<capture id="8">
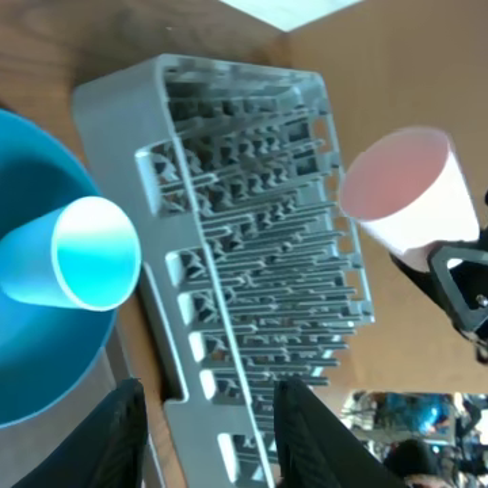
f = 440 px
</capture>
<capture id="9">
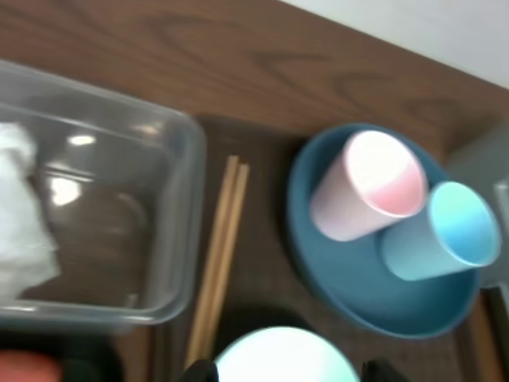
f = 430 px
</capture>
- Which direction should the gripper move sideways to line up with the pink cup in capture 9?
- right
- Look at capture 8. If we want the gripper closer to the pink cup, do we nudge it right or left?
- right
